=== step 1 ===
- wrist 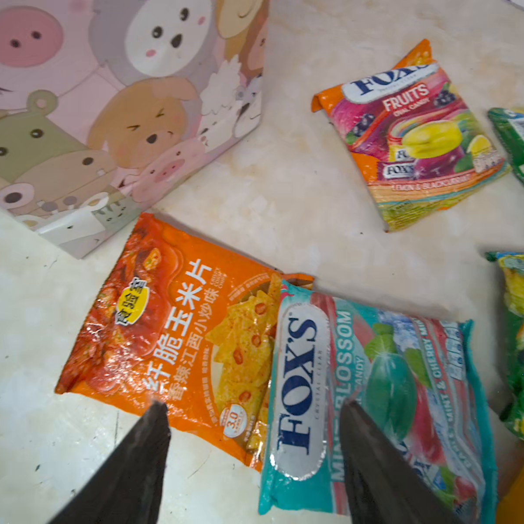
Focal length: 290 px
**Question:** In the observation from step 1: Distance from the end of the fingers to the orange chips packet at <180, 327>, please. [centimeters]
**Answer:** 12.8

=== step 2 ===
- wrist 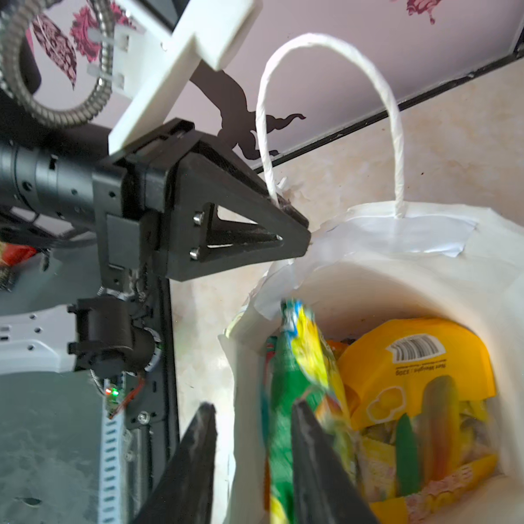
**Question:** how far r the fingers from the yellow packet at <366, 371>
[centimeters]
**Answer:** 18.0

